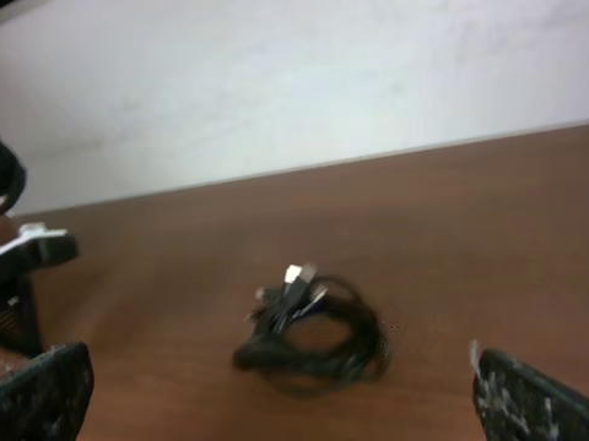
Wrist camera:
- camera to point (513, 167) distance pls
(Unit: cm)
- 48.0 centimeters
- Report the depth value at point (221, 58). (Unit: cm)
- 61.3 centimeters
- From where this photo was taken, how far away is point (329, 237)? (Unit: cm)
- 46.6 centimeters
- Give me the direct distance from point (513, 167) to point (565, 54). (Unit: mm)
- 156 millimeters
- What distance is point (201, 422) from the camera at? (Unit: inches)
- 11.7 inches
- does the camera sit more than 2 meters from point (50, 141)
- nope
